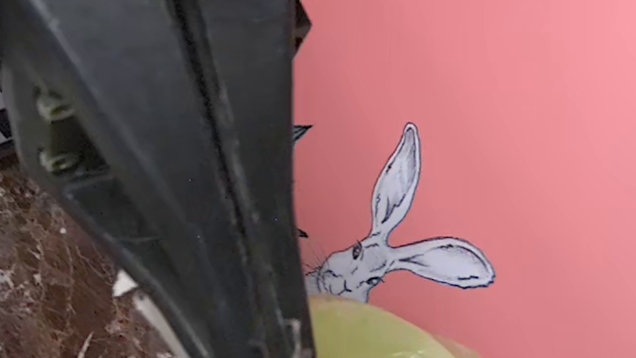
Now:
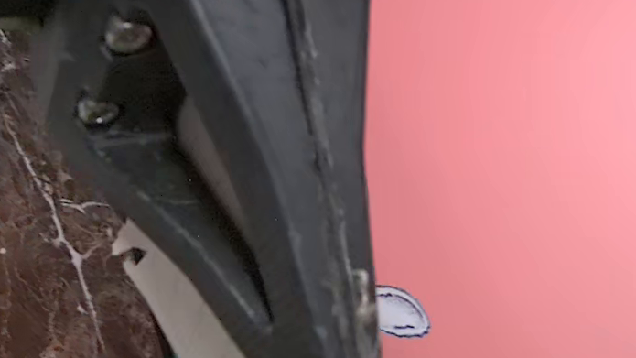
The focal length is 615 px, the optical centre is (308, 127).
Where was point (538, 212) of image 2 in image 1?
[605, 145]
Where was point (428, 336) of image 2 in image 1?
[494, 285]
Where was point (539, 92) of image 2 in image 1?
[598, 13]
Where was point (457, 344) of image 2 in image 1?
[525, 292]
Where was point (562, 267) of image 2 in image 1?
out of view
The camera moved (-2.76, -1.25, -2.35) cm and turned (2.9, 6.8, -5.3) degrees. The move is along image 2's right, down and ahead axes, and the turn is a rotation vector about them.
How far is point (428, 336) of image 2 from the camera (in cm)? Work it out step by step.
Match in image 1: (494, 285)
Lens distortion: small, but non-square pixels can throw off triangulation
Depth: about 59.2 cm
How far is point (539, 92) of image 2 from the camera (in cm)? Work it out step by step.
Match in image 1: (598, 13)
Lens distortion: small, but non-square pixels can throw off triangulation
Depth: about 58.8 cm
